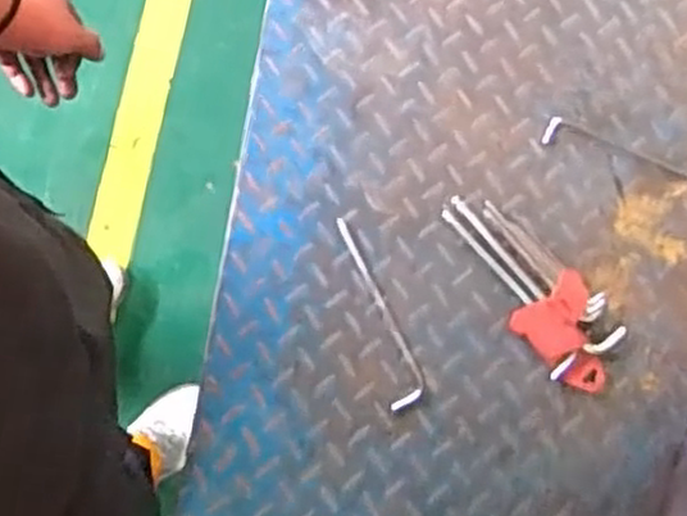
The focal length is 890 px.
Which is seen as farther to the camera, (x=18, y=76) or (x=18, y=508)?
(x=18, y=76)

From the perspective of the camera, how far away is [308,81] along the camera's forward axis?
897mm

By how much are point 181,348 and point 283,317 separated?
0.710 meters

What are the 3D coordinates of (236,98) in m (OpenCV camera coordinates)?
(-0.196, -0.292, 1.618)

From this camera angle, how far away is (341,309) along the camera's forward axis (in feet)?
2.781

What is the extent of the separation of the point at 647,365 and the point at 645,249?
0.360 feet

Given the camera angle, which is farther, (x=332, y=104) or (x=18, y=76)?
(x=332, y=104)

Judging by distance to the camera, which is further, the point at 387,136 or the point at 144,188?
the point at 144,188

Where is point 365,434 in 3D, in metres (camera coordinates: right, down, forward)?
(0.020, 0.162, 0.826)

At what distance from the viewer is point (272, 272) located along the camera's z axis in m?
0.843

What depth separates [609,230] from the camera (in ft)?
2.925

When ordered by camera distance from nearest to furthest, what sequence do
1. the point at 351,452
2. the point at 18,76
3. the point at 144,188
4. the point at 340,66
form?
the point at 18,76 → the point at 351,452 → the point at 340,66 → the point at 144,188

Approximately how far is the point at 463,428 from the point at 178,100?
1007mm

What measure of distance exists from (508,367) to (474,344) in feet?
0.121

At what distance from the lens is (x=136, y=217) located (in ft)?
5.183

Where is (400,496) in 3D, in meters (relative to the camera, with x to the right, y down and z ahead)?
(0.051, 0.216, 0.818)

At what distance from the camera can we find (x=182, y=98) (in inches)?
64.37

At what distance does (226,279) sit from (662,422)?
424mm

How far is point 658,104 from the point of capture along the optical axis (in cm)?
92.2

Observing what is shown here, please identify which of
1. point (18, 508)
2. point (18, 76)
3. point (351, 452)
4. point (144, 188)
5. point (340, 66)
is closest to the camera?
point (18, 508)

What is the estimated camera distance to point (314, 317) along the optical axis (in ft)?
2.754

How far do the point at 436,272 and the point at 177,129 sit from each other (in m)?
0.887

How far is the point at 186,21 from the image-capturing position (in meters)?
1.674
